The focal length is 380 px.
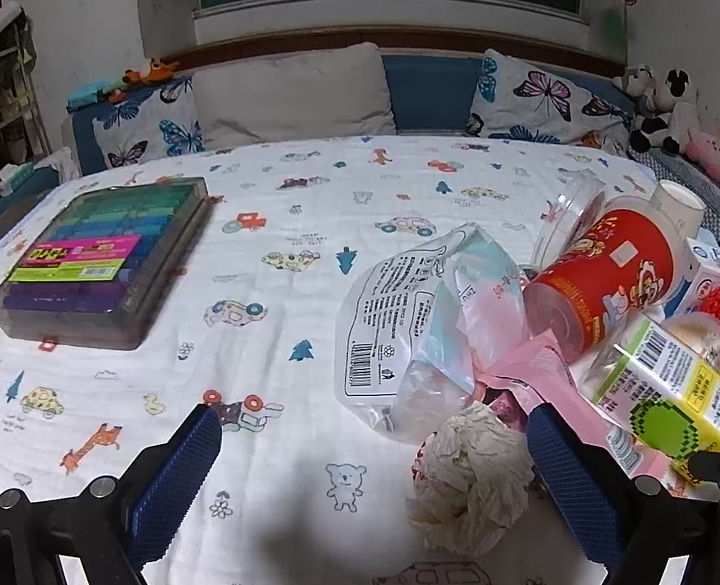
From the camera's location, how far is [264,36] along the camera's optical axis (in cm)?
122.6

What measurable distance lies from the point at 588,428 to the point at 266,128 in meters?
1.088

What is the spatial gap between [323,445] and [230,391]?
0.070m

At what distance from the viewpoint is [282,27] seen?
150.7 centimetres

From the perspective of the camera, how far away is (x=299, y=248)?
1.075ft

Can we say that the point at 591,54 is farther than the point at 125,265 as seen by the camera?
Yes

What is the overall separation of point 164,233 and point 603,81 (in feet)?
5.060

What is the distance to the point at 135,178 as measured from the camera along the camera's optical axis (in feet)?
1.589

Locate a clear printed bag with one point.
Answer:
(415, 325)

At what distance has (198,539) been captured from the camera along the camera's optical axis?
0.148m

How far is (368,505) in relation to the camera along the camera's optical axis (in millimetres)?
166

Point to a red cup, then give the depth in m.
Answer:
[601, 282], 0.191 m

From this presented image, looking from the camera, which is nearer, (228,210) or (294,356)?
(294,356)

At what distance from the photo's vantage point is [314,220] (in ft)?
1.174

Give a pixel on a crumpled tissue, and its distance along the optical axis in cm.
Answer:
(471, 492), 13.1 cm

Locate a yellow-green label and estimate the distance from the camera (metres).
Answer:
(675, 393), 0.140 metres

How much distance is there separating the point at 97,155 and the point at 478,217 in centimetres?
140.7

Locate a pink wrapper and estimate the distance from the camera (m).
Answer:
(551, 375), 0.162 m

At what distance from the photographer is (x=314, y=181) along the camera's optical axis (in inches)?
16.52

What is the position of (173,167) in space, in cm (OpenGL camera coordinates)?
(-27.8, 18.7, -49.9)

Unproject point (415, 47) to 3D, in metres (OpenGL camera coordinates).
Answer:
(0.208, 0.952, -1.243)

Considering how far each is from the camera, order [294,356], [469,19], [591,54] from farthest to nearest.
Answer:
[469,19] → [591,54] → [294,356]
